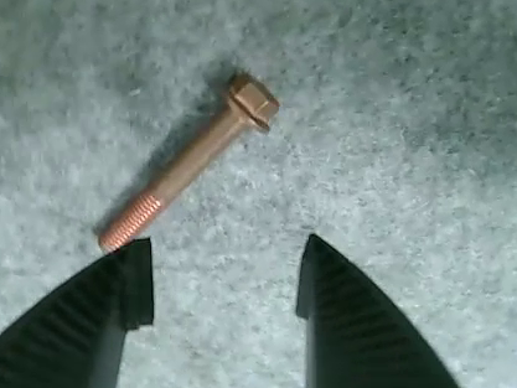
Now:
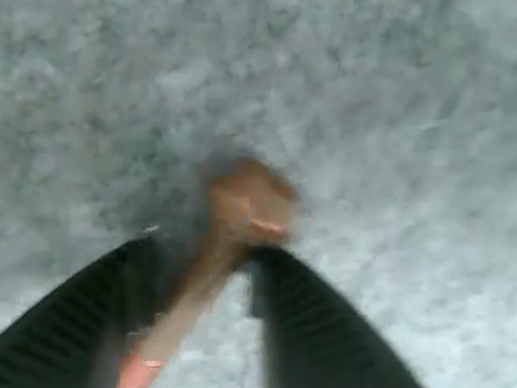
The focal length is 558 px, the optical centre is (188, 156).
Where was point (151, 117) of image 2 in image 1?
[137, 9]
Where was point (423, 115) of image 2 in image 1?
[324, 25]
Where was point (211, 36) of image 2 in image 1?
out of view
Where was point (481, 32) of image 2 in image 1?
out of view
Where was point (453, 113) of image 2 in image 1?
[345, 25]
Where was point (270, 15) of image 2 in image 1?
out of view
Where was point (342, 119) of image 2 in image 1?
[268, 23]
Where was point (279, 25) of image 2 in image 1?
out of view
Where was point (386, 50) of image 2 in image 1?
out of view
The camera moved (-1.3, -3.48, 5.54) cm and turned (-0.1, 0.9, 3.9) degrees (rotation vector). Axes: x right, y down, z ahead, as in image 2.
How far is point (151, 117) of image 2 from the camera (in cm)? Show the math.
Same point in image 1: (137, 9)
Lens distortion: small
With the camera's turn undone = (137, 9) rotated by (0.1, -0.9, -3.9) degrees = (118, 12)
Shift in y = 12 - 117 = -105 px
Pixels from centre = 12 - 156 = -144 px
Depth = (focal length * move down - pixels from centre * move ahead) / shift = (558 * (-3.48) - (-144) * 5.54) / (-105) = (-1941.84 - (-797.76)) / (-105) = -1144.08 / (-105) = 10.9 cm
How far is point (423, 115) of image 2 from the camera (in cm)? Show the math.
Same point in image 1: (324, 25)
Lens distortion: small
With the camera's turn undone = (324, 25) rotated by (0.1, -0.9, -3.9) degrees = (306, 16)
Shift in x = 306 - 423 = -117 px
Pixels from centre = 306 - 188 = 118 px
Depth = (focal length * move right - pixels from centre * move ahead) / shift = (558 * (-1.3) - 118 * 5.54) / (-117) = (-725.4 - 653.72) / (-117) = -1379.12 / (-117) = 11.8 cm
